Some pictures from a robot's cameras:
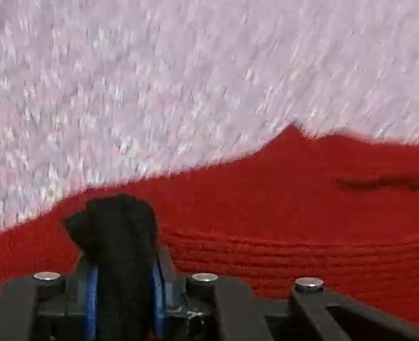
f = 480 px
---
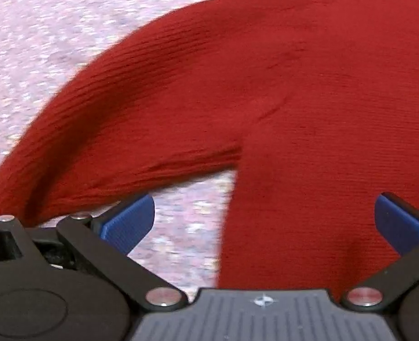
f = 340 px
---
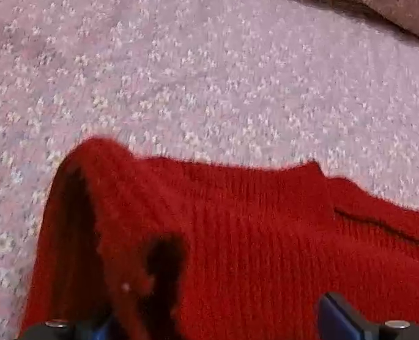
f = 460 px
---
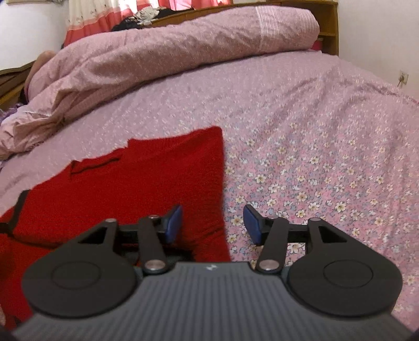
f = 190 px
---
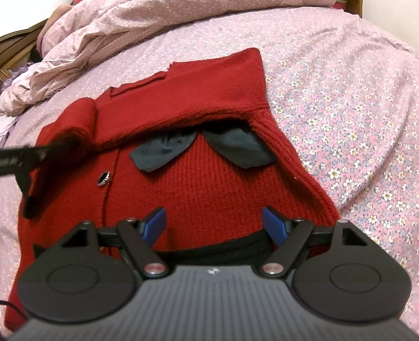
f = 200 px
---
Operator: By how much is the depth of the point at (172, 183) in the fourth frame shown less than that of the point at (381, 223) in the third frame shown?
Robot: 10.5 cm.
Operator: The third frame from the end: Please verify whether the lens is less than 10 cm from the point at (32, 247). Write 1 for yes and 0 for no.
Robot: 0
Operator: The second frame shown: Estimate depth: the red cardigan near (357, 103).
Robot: About 20.0 cm.
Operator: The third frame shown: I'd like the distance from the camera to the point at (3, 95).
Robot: About 29.4 cm.
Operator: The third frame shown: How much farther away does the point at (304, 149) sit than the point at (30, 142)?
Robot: About 8.2 cm.
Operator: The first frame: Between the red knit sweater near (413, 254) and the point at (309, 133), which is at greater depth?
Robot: The point at (309, 133).
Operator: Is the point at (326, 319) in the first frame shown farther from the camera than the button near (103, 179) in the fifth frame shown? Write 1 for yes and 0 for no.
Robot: 0
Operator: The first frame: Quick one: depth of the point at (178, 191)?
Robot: About 21.5 cm.
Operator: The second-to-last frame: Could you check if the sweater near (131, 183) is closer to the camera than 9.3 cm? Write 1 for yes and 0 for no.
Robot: 0
